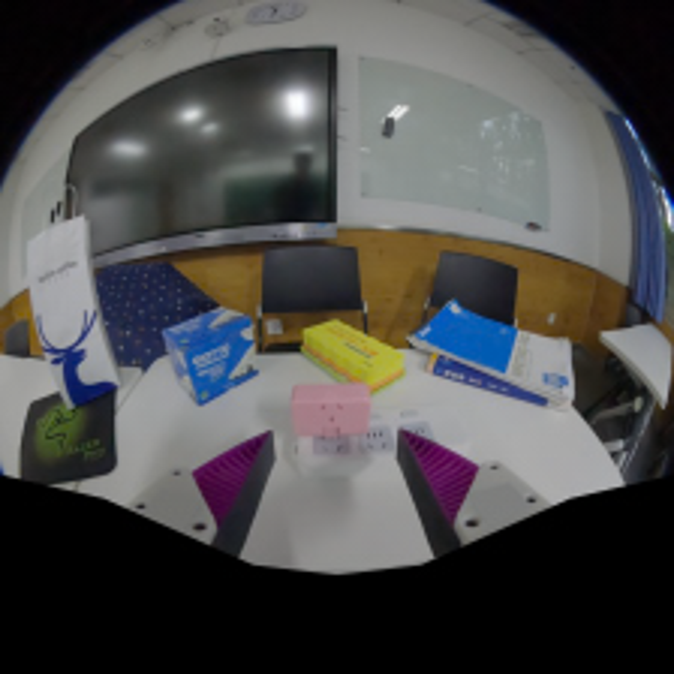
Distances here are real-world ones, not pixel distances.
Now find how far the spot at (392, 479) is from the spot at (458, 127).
~169.9 centimetres
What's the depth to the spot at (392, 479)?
I'd say 22.9 centimetres.
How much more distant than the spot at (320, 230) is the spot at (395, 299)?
About 31.8 centimetres.
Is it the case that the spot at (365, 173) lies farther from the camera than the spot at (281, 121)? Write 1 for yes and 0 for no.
1
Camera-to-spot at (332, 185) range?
I'd say 108.5 centimetres.
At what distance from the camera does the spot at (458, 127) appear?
The depth is 102.3 centimetres.
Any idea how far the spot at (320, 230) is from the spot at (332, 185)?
I get 23.0 centimetres.
